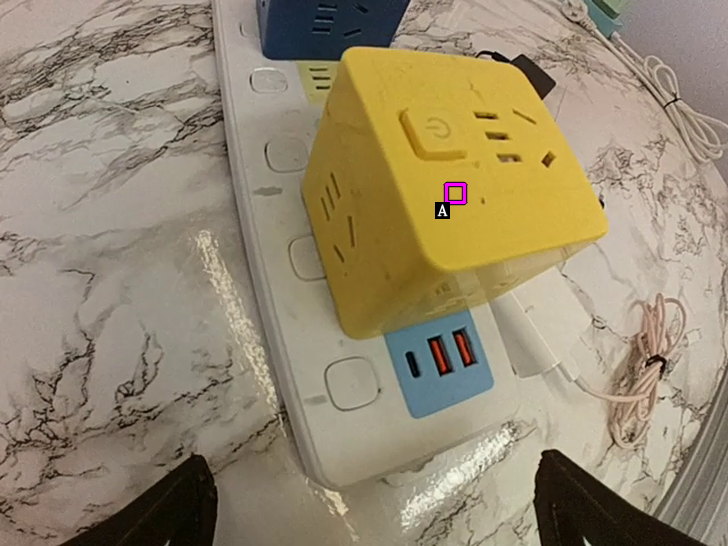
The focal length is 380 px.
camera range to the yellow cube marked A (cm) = 7
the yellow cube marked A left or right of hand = right
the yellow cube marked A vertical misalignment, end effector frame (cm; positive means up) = 7
